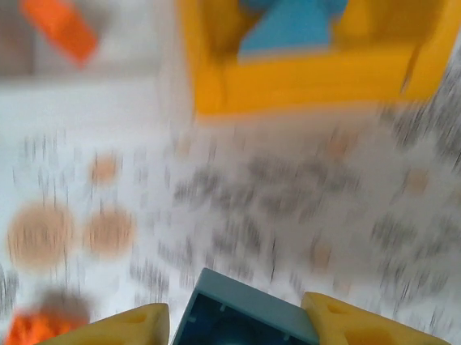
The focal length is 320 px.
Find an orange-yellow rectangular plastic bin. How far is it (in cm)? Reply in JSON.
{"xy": [305, 77], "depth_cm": 15.0}
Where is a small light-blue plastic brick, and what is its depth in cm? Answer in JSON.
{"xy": [239, 336], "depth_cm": 7.8}
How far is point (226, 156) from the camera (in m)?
0.187
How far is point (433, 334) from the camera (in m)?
0.159
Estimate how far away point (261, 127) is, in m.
0.189
